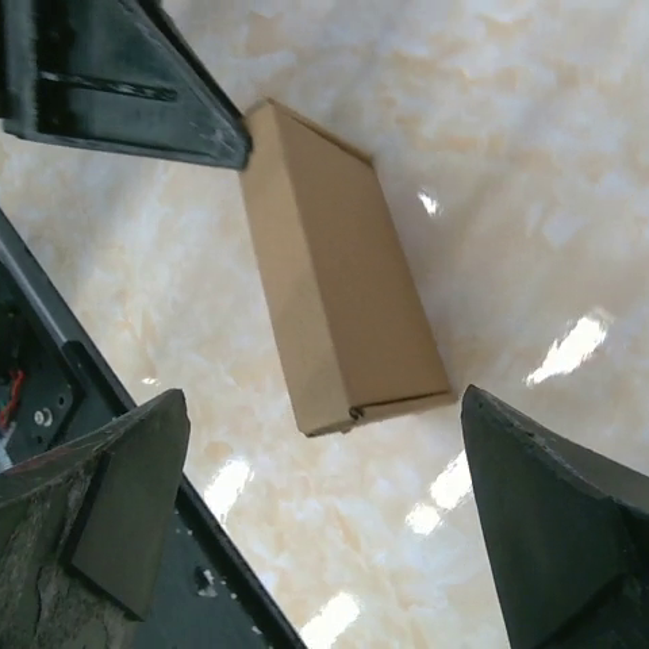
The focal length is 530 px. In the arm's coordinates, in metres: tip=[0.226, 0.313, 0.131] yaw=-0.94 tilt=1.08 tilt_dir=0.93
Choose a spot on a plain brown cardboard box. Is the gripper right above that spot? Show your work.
Plain brown cardboard box: at (358, 354)
Spot straight below the gripper: (410, 400)
Gap right in the image ≈ -0.012 m
Gap up in the image ≈ 0.017 m
Image right, in the arm's axes = (cos(yaw), sin(yaw)) = (cos(-0.94), sin(-0.94)) = (0.590, -0.808)
Image up, in the arm's axes = (-sin(yaw), cos(yaw)) = (0.808, 0.590)
Move = gap right × image right + gap up × image up = -0.012 × (0.590, -0.808) + 0.017 × (0.808, 0.590) = (0.007, 0.020) m
New position = tip + move = (0.226, 0.313) + (0.007, 0.020) = (0.233, 0.333) m
Distance to move = √(0.007² + 0.020²) = 0.021 m
Lined up (within 0.02 m)? 0.021 ≥ 0.02, so no
